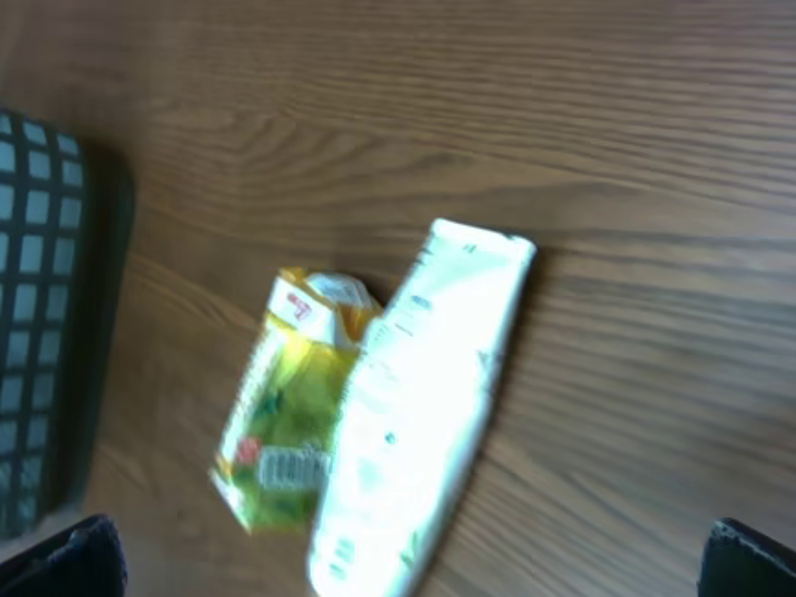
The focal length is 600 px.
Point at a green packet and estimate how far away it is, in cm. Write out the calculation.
Position in the image: (268, 472)
Opposite edges: (249, 531), (332, 275)
Size in the image = √((332 − 249)² + (531 − 275)²) = 269 px
True size ≈ 13.5 cm
Depth = focal length × true size / size in the image = 600 × 13.5 / 269 = 30.1 cm
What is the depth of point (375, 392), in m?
0.272
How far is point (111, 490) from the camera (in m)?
0.511
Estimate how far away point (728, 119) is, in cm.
22.0
